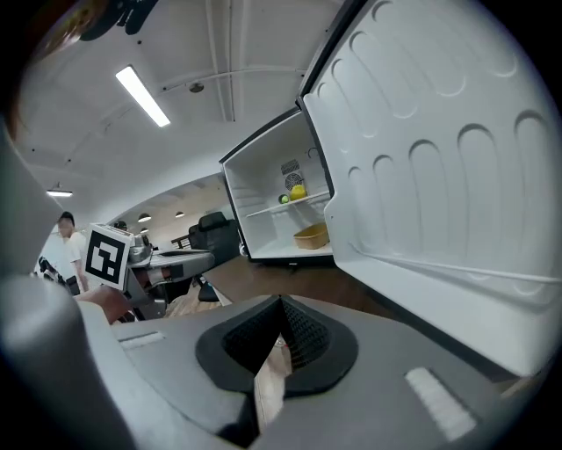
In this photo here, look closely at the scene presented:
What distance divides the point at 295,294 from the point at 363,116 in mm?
400

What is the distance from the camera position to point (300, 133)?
1.398 ft

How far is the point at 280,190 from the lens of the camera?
65.3cm

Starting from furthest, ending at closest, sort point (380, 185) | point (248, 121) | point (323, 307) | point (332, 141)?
point (248, 121) → point (332, 141) → point (380, 185) → point (323, 307)

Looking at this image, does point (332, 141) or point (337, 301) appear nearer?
point (332, 141)

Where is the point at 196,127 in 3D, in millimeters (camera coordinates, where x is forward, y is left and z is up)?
(2534, 2127, 2463)

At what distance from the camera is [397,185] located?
146mm

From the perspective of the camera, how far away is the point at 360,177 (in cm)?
20.9

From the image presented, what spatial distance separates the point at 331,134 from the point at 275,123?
22.7 cm

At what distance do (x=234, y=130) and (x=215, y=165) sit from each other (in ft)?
3.58

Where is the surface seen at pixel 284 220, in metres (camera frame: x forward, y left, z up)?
(0.691, -0.015, 0.027)

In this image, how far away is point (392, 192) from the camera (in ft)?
0.52

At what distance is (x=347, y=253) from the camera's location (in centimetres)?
26.6

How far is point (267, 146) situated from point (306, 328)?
55.1cm

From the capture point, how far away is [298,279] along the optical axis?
0.39 meters

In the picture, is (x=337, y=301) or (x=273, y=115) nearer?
(x=337, y=301)

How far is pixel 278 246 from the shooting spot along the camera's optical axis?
59.4cm

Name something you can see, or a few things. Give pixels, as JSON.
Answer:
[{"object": "container", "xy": [312, 235]}]
